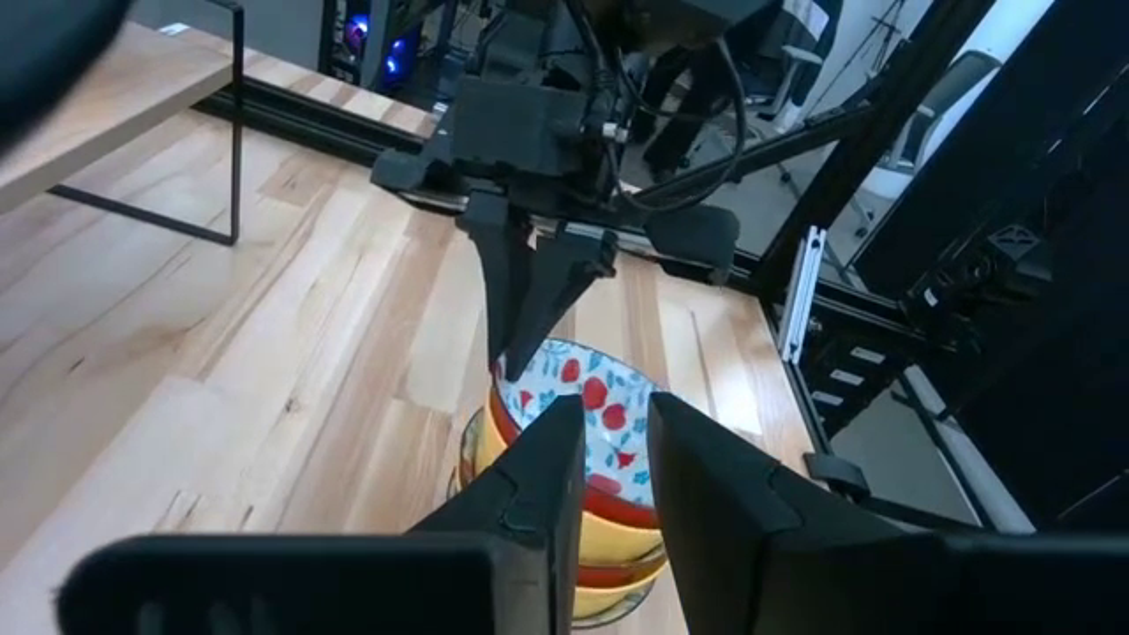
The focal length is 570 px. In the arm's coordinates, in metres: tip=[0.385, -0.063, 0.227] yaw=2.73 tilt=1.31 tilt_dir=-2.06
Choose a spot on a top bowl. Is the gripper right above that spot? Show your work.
Top bowl: pixel (570, 369)
Where the gripper would land: below the picture
Error right in the picture ≈ 0.030 m
Error up in the picture ≈ 0.169 m
Picture right, in the arm's axes = (cos(yaw), sin(yaw)) = (cos(2.73), sin(2.73)) = (-0.916, 0.400)
Picture up, in the arm's axes = (-sin(yaw), cos(yaw)) = (-0.400, -0.916)
Move = error right · picture right + error up · picture up = 0.030 · (-0.916, 0.400) + 0.169 · (-0.400, -0.916) = (-0.095, -0.143) m
New position = tip + move = (0.385, -0.063) + (-0.095, -0.143) = (0.290, -0.206) m
Distance to move = √((-0.095)² + (-0.143)²) = 0.172 m
Lined up (within 0.02 m)? 0.172 ≥ 0.02, so no
